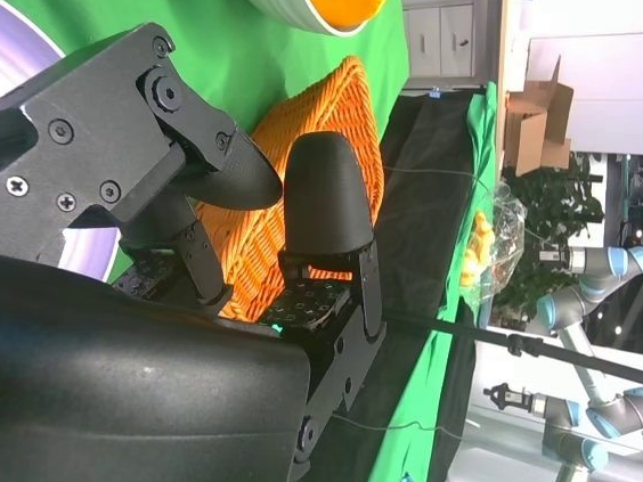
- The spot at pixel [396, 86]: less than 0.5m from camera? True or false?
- false
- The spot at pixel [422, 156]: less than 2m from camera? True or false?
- true
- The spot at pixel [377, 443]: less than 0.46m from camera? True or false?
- false
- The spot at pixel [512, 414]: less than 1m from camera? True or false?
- false
